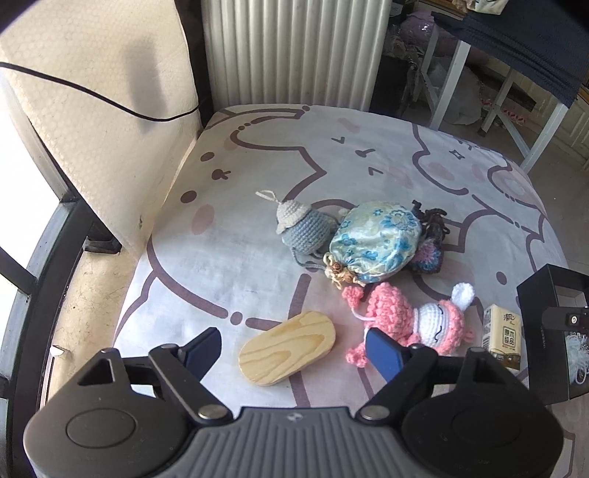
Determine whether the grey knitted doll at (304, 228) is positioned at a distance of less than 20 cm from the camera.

Nope.

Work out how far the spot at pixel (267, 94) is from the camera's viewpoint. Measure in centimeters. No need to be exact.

About 50 cm.

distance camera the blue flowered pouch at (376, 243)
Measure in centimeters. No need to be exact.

About 25 cm.

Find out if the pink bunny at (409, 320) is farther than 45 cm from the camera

Nope.

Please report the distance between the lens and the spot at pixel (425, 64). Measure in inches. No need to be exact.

About 29 in.

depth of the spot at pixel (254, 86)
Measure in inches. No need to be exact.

About 19 in.

